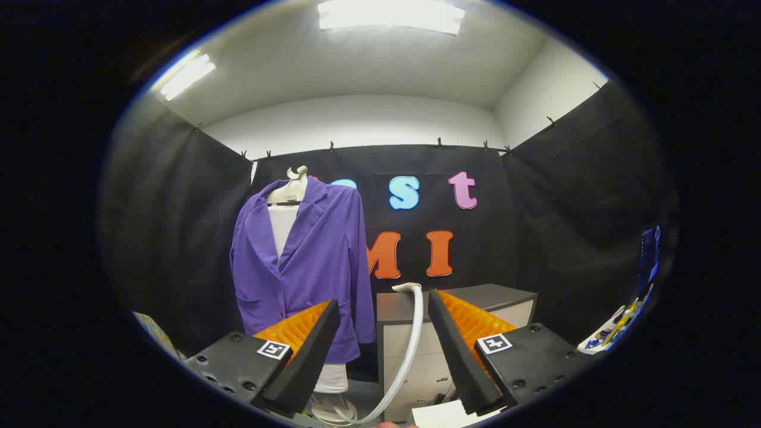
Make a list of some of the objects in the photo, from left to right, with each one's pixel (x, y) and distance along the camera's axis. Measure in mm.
white clothes hanger: [293, 191], 584 mm
purple blazer: [323, 257], 497 mm
orange letter: [383, 252], 1179 mm
blue letter: [403, 189], 1269 mm
orange letter: [439, 240], 1182 mm
pink letter: [461, 182], 1267 mm

